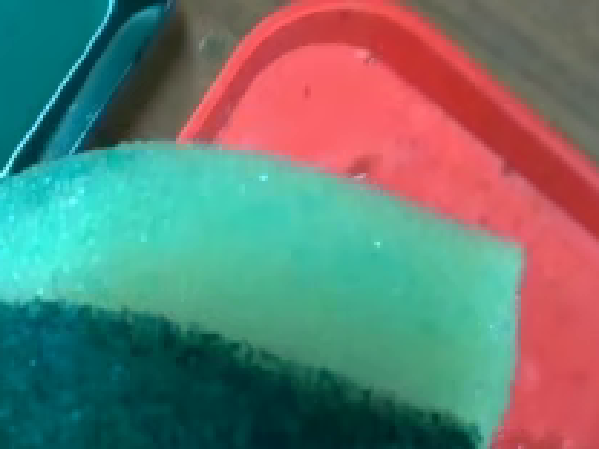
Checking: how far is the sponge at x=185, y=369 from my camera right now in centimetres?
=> 6.9 centimeters
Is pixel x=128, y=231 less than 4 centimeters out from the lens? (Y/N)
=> N
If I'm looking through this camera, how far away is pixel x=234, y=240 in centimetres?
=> 7.6 centimeters
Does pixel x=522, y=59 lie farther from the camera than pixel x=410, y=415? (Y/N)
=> Y
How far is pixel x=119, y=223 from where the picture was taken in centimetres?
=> 7.6 centimeters
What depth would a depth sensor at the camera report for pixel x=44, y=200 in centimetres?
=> 8.1 centimeters
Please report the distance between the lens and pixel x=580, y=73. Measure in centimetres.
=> 35.5 centimeters
